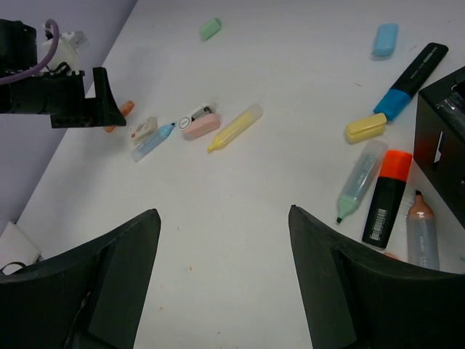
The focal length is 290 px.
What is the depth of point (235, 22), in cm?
53.3
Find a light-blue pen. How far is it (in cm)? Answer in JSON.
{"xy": [142, 149], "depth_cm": 52.5}
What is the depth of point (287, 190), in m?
0.369
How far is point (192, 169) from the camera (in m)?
0.460
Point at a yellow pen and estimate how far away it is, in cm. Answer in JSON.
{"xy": [254, 112], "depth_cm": 42.8}
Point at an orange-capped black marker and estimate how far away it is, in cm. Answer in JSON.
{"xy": [391, 182], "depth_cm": 29.8}
